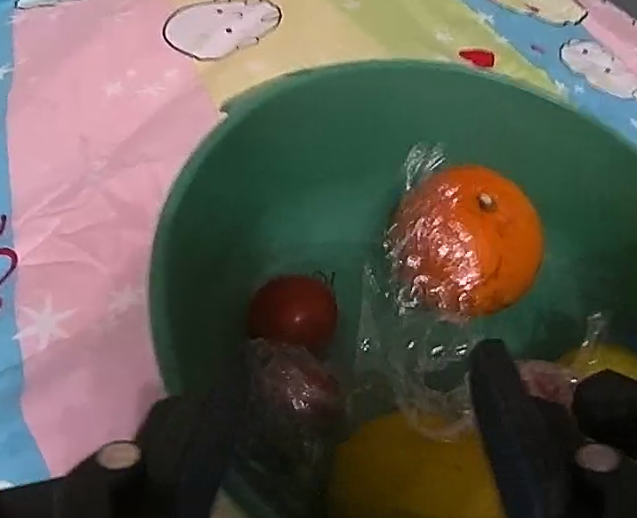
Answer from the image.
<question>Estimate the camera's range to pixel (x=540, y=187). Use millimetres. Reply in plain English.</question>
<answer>The distance between the lens and pixel (x=540, y=187) is 234 mm.</answer>
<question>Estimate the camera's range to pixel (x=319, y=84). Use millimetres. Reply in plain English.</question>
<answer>The distance between the lens and pixel (x=319, y=84) is 196 mm.</answer>
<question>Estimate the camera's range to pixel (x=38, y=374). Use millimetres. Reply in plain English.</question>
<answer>The distance between the lens and pixel (x=38, y=374) is 196 mm.</answer>
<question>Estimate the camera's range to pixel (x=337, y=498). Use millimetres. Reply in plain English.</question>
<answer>The distance between the lens and pixel (x=337, y=498) is 151 mm.</answer>
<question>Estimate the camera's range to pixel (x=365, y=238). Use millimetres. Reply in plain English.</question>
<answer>The distance between the lens and pixel (x=365, y=238) is 231 mm.</answer>
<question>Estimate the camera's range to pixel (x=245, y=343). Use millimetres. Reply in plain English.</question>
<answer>The distance between the lens and pixel (x=245, y=343) is 196 mm.</answer>
